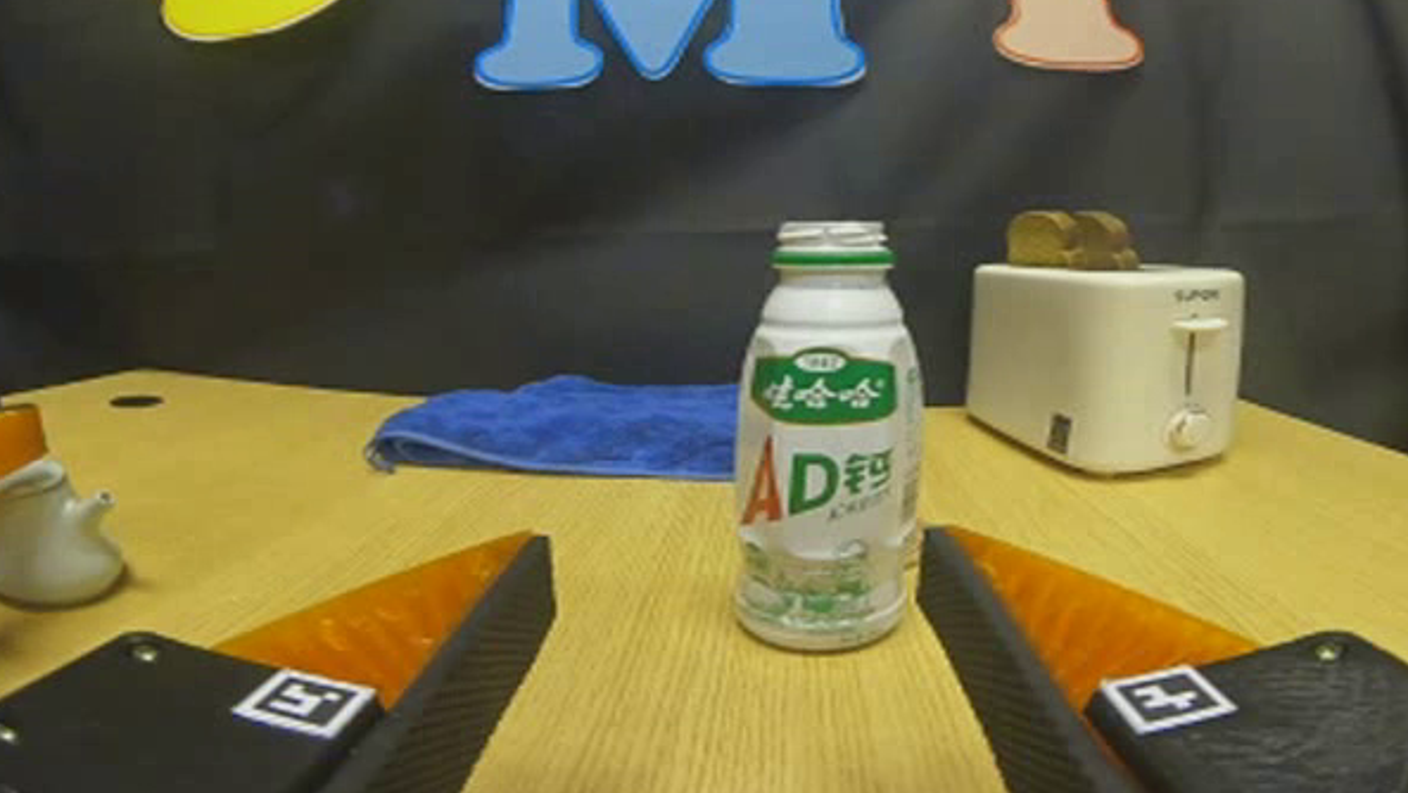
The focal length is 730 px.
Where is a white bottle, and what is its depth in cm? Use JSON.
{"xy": [832, 373], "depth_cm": 22.5}
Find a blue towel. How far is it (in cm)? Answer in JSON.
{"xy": [578, 426], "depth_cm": 48.1}
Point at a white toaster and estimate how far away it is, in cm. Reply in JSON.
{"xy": [1105, 343], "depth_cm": 40.3}
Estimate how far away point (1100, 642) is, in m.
0.088
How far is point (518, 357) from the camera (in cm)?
63.9
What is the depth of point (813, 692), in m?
0.213
